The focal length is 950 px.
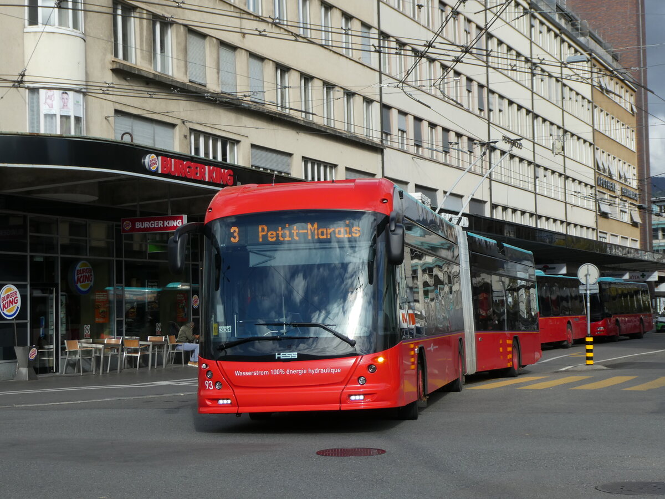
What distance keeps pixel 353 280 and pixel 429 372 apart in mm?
2953

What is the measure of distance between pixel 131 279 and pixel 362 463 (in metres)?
19.6

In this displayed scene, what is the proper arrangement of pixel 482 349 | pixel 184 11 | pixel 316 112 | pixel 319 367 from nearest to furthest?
pixel 319 367 < pixel 482 349 < pixel 184 11 < pixel 316 112

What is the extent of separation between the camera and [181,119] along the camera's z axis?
27.6 meters

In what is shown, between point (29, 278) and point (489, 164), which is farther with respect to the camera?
point (489, 164)

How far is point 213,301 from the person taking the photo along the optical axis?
11.1m

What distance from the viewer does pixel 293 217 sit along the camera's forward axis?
36.7 feet

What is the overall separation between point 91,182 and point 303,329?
43.3 feet

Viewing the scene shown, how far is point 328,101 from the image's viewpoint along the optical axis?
3662cm

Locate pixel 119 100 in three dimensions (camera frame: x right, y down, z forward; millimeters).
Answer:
(-5591, -3914, 25016)

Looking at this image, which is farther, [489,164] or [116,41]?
[489,164]

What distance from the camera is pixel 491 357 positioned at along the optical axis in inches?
739

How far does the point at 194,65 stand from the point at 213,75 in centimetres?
91

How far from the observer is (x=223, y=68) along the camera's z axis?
99.0 ft

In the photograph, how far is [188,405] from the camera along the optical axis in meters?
15.4

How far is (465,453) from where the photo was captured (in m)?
9.05

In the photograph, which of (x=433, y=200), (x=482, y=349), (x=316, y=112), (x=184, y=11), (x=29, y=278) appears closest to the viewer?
(x=482, y=349)

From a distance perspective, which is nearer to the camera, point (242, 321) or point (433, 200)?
point (242, 321)

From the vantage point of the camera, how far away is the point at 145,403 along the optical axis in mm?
15812

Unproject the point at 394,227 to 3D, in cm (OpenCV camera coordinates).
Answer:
(71, -25, 1083)

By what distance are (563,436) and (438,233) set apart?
513 centimetres

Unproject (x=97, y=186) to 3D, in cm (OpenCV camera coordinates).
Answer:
(-594, -159, 2400)

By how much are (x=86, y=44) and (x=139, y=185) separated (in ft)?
12.4
